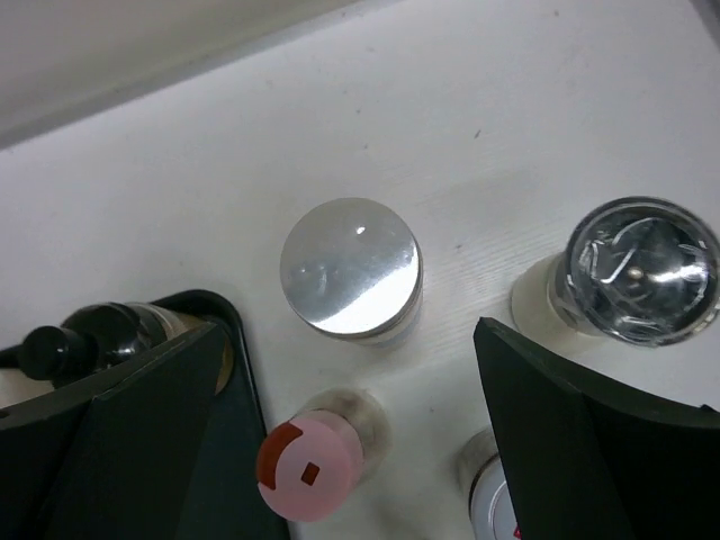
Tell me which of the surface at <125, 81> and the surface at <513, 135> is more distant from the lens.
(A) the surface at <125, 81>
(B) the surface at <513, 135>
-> (A)
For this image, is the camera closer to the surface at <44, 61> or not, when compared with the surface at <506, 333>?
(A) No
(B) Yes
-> (A)
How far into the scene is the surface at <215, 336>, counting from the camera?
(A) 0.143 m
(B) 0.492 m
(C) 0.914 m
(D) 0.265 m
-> (A)
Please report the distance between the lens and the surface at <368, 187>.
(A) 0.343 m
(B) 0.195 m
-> (A)
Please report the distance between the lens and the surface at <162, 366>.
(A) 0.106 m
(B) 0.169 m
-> (A)
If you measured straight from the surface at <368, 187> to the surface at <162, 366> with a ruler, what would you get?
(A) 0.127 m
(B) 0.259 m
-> (B)
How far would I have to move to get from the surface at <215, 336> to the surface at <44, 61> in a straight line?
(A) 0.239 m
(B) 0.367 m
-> (B)
